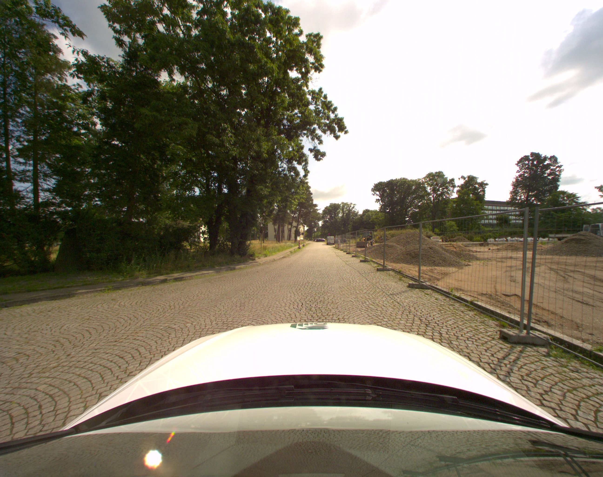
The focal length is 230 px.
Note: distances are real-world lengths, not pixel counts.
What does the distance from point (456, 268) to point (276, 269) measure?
10.0m

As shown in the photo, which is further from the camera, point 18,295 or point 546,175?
point 546,175

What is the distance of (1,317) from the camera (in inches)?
197

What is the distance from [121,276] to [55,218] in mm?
5304

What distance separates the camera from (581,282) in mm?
8573

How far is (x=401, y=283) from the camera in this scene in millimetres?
7306

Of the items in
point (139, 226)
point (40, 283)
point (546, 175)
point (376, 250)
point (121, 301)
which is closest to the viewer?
point (121, 301)

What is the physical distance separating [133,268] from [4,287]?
145 inches

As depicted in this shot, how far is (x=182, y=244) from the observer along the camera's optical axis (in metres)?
13.7

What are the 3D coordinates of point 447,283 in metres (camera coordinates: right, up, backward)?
(5.48, -1.77, -8.74)

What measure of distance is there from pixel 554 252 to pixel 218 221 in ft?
93.2

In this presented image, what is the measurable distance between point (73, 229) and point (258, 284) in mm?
12275

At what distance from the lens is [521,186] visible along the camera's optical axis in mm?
58313

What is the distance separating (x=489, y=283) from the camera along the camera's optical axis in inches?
347

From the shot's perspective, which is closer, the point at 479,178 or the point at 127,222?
the point at 127,222

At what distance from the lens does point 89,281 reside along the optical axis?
8.77 m

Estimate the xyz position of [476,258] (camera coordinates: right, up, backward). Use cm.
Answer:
(1290, -162, -1705)

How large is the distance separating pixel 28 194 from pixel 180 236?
23.6ft

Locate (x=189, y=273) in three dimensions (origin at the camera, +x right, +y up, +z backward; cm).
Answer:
(-555, -173, -1081)

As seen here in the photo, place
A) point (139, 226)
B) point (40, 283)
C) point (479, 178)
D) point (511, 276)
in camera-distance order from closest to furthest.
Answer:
point (40, 283), point (511, 276), point (139, 226), point (479, 178)

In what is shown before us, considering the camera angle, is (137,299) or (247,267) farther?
(247,267)

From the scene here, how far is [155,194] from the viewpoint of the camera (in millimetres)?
13567

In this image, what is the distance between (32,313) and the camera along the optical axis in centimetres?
532
